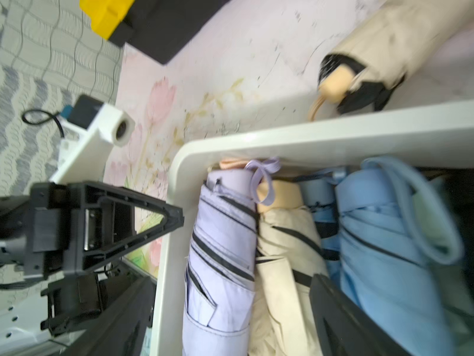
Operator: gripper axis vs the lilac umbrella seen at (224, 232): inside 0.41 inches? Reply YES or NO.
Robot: NO.
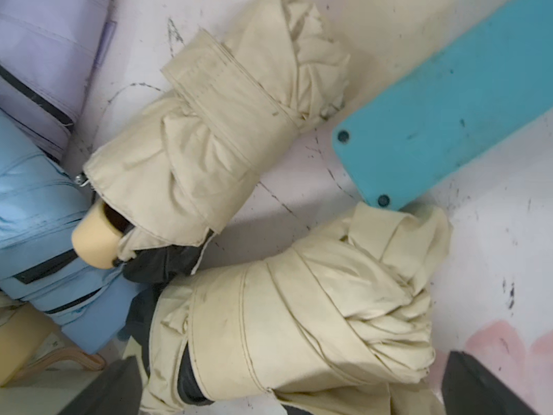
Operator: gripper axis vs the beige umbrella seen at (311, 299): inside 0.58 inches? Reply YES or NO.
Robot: NO.
